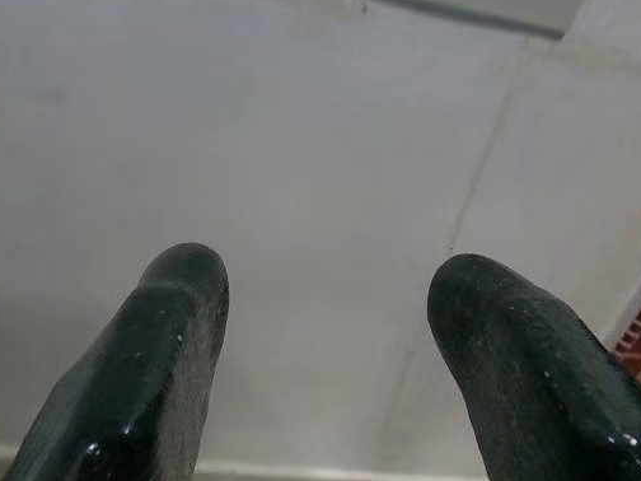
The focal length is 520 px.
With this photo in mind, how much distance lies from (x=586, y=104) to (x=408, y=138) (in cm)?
19.4

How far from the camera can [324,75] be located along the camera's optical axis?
50.9 cm

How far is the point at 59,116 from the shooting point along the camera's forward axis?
1.643 ft

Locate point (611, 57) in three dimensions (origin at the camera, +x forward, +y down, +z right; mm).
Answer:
(537, -187, 297)

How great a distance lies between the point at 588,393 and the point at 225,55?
483 millimetres

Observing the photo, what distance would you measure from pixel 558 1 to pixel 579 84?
93 millimetres

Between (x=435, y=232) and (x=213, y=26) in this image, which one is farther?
(x=435, y=232)

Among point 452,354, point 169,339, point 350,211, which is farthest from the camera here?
point 350,211

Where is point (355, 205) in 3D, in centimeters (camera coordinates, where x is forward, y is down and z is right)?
(59.9, -4.1, 4.0)

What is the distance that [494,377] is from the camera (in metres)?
0.081

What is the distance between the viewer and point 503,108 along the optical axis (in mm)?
554

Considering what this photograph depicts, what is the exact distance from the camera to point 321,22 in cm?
47.9

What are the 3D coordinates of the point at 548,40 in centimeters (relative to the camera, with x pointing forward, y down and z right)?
(51.7, -19.9, 22.6)

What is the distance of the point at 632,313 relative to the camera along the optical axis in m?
0.739

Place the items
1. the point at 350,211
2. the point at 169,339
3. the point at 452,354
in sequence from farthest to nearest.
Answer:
the point at 350,211
the point at 452,354
the point at 169,339

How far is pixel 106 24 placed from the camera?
1.505ft

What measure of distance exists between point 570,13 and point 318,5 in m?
0.245

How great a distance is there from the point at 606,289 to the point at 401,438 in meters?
0.387

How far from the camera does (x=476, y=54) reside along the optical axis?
1.692 feet

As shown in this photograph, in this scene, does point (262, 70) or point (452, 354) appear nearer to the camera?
point (452, 354)

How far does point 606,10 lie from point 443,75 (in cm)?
16.4

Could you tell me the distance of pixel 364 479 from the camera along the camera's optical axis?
2.935 ft

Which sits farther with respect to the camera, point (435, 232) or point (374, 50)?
point (435, 232)
